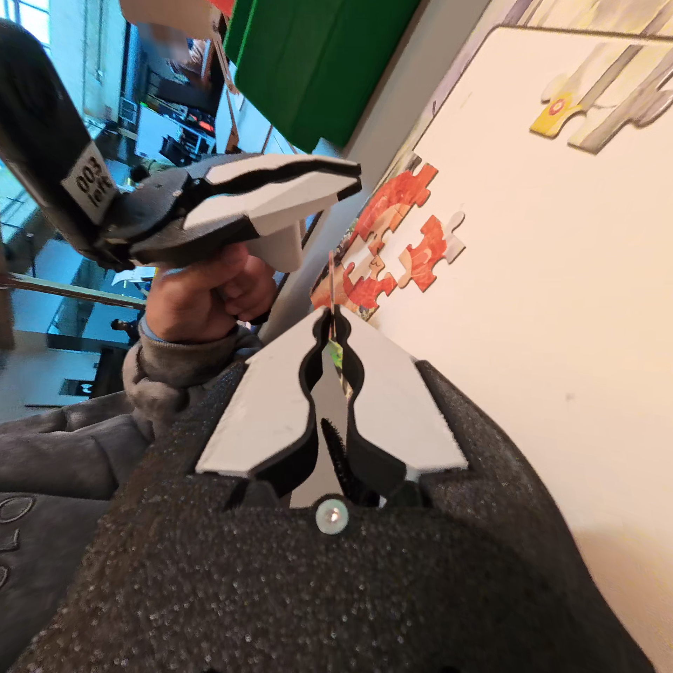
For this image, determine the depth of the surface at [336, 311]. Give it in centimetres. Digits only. 12.8
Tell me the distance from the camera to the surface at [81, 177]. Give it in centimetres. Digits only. 16.1
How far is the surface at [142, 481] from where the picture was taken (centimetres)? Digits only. 6.1
